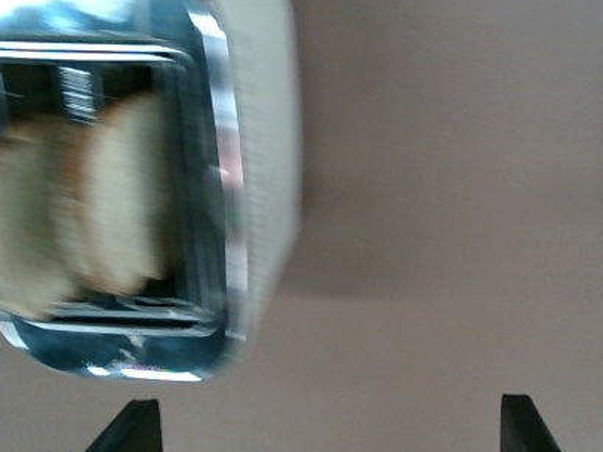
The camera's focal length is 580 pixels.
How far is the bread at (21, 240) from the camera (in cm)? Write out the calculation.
Real size ≈ 10.1 cm
Edge pixels: (11, 126), (28, 318)
Size in pixels = √((28 - 11)² + (318 - 126)²) = 193 px
Depth = focal length × real size / size in pixels = 580 × 10.1 / 193 = 30.4 cm
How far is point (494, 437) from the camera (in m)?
0.57
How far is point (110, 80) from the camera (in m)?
0.29
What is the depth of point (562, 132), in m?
0.46
